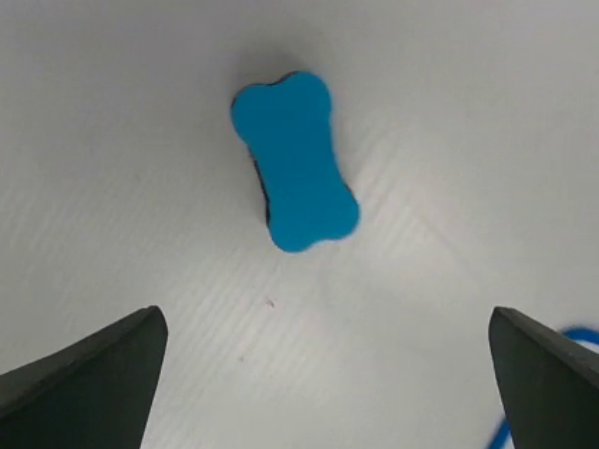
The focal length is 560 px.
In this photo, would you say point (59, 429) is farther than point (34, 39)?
No

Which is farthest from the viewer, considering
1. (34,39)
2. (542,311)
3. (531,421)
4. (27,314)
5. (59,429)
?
(542,311)

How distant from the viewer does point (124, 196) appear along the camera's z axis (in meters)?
0.255

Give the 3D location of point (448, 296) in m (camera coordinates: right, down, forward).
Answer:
(0.079, 0.038, 0.290)

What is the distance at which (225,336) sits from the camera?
27.8 centimetres

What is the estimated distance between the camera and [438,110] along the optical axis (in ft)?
0.869

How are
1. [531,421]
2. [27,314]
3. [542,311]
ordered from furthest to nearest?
[542,311], [27,314], [531,421]

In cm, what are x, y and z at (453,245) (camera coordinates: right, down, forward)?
(7.9, 1.1, 28.3)

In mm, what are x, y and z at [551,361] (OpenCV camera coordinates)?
(49, 27, 105)

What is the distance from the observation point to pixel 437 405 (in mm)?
306

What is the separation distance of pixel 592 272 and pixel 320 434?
0.175 metres

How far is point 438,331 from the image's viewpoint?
0.965 ft

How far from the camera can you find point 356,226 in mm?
273

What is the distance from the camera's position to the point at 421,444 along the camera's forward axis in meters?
0.311

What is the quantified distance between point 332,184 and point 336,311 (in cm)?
7.1

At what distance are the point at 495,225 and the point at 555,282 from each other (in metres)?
0.052

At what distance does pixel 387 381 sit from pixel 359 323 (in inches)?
1.57

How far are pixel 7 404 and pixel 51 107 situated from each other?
0.186 meters

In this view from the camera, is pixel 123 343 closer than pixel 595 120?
Yes

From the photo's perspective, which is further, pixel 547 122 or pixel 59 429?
pixel 547 122

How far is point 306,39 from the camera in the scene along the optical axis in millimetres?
249

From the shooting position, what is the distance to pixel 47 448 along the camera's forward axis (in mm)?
90

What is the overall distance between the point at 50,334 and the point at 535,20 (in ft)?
0.895
